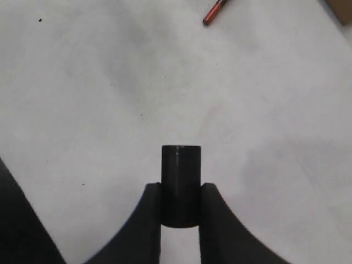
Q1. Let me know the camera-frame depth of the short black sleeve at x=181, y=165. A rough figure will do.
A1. 112 mm.

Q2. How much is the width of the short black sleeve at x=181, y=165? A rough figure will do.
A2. 16 mm.

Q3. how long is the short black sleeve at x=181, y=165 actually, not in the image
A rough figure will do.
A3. 33 mm.

